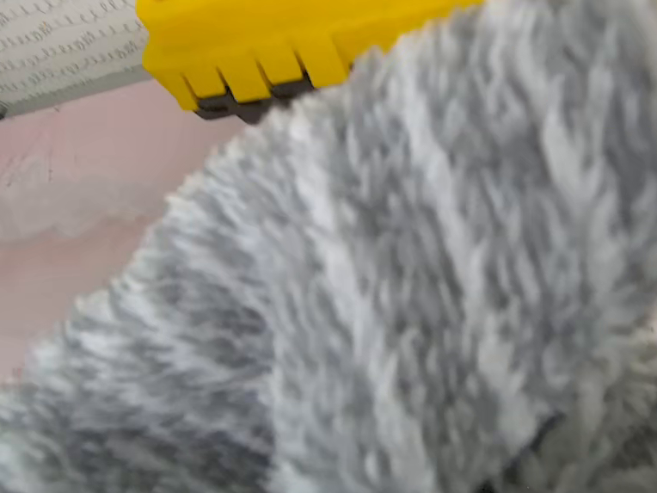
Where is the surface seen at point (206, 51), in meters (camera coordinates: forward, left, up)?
(0.327, 0.067, 0.104)

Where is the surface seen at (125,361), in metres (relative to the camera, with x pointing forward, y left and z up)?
(0.097, 0.030, -0.016)

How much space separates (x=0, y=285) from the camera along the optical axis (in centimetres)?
63.7

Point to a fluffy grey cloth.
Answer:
(389, 285)

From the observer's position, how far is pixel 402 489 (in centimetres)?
7.7

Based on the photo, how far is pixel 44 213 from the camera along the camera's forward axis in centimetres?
64.6

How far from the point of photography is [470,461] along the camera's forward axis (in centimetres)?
7.7

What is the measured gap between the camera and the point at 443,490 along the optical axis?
0.078 m

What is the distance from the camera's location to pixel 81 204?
61.7cm

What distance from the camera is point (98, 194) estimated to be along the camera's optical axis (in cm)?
60.9

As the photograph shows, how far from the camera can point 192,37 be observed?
1.072ft
